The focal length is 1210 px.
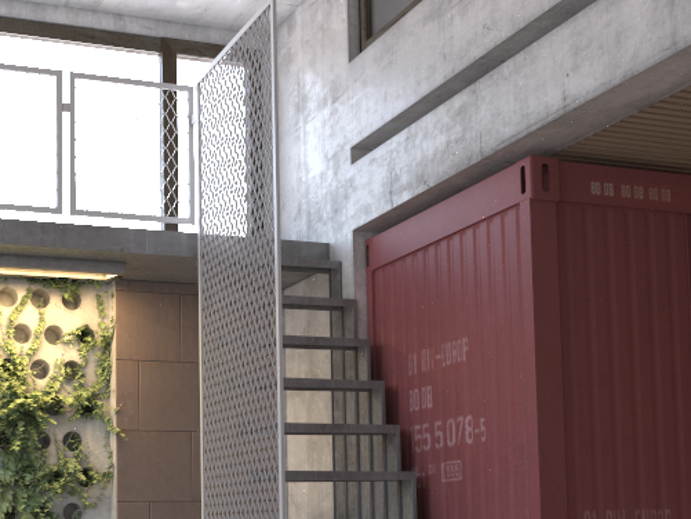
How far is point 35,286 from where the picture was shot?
851 centimetres

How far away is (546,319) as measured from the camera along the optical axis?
6362mm

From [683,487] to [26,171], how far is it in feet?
16.3

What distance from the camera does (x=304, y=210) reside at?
8.91m

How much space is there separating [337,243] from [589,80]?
2791 mm

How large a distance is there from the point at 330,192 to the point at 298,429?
2054mm

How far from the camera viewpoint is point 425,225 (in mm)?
7447

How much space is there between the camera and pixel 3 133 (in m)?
8.68

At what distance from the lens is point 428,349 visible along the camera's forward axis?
289 inches

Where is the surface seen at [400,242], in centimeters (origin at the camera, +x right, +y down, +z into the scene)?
(34, -10, 772)

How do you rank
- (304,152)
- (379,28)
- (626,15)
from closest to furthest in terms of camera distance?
(626,15), (379,28), (304,152)

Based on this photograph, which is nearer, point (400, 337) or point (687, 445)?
point (687, 445)

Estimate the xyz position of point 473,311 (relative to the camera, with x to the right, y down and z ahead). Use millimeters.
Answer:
(715, 297, 6898)

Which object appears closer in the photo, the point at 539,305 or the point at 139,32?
the point at 539,305

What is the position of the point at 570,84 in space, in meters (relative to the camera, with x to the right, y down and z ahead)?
(1.06, -0.81, 6.06)

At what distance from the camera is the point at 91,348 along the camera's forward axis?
8.58 m

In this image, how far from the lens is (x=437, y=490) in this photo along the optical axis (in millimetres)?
7080

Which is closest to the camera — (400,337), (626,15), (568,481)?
(626,15)

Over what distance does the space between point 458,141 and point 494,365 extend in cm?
127

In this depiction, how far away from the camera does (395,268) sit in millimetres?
7803

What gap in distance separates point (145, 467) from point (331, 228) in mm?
2117

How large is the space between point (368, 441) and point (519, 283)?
1.70 m
